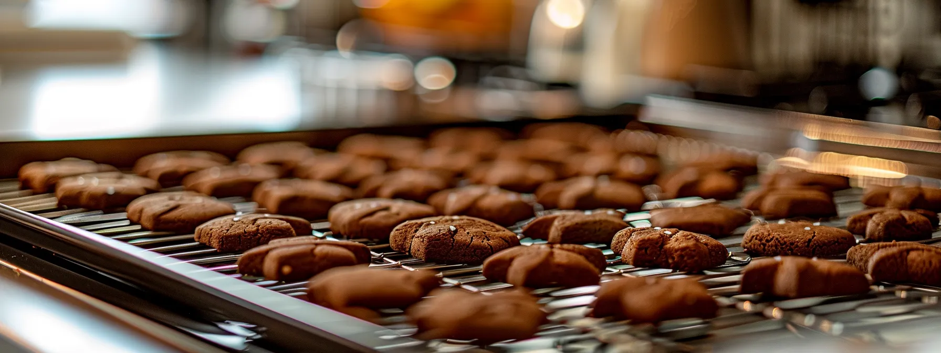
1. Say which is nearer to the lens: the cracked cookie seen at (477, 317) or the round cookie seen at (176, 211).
Closer: the cracked cookie
